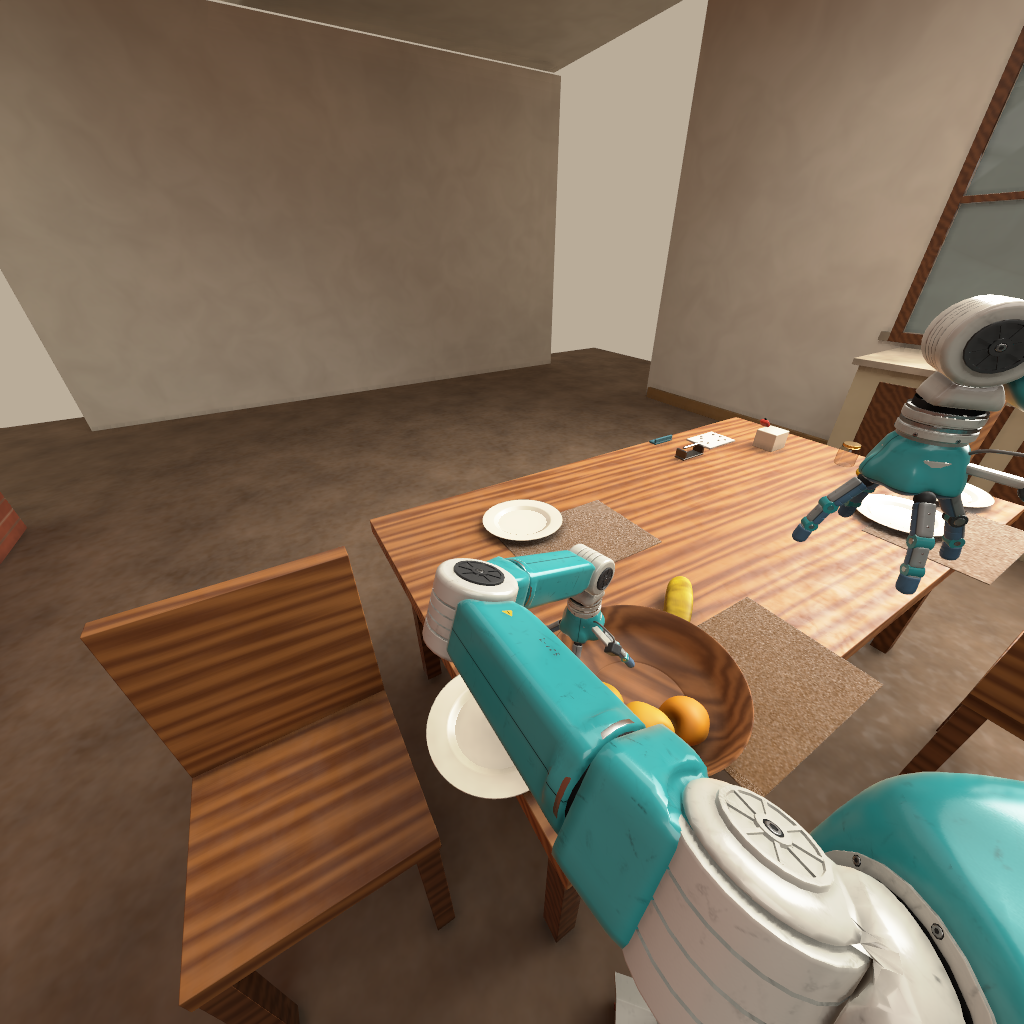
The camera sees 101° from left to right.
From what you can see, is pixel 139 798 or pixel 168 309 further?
pixel 168 309

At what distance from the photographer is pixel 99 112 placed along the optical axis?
3.408 metres

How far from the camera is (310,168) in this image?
420.8 cm

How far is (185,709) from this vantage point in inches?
33.82

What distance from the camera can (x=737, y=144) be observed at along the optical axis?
3527mm

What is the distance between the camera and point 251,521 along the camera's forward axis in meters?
2.773

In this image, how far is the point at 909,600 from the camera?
1051mm

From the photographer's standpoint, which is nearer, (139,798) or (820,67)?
(139,798)

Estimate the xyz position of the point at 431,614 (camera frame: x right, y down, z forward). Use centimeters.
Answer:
(-8.6, 10.9, 44.5)

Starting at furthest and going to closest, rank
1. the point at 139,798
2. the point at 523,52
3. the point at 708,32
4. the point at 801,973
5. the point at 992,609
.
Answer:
1. the point at 523,52
2. the point at 708,32
3. the point at 992,609
4. the point at 139,798
5. the point at 801,973

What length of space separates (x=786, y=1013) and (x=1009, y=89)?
4.227 m

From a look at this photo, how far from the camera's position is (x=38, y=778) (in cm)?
141.1

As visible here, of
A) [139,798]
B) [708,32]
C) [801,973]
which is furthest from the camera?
[708,32]

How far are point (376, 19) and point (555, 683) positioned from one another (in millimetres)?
6022

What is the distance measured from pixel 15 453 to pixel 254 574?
16.452ft

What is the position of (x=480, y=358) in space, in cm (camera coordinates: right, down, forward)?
(-45.7, -222.8, 605.1)

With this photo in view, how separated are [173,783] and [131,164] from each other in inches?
196.74

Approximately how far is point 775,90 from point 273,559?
4.960 m

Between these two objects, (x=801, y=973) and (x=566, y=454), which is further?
(x=566, y=454)

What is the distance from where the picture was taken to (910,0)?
2.523 m

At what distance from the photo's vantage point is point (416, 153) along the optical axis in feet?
15.069

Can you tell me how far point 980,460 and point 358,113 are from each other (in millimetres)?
5914

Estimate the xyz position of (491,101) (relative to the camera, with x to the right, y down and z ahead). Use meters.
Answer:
(-0.233, -4.656, 4.729)
